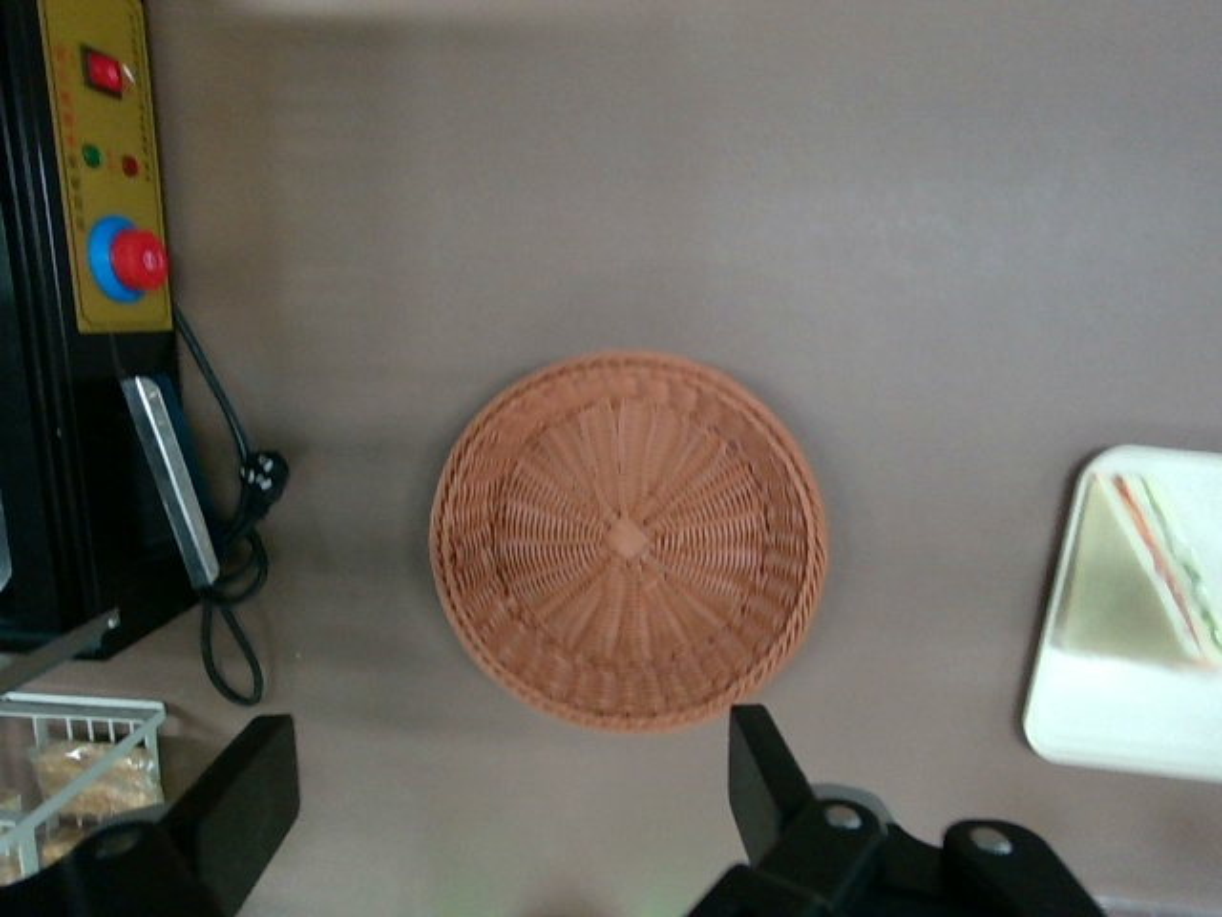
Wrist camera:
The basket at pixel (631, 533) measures 11.4 inches across.
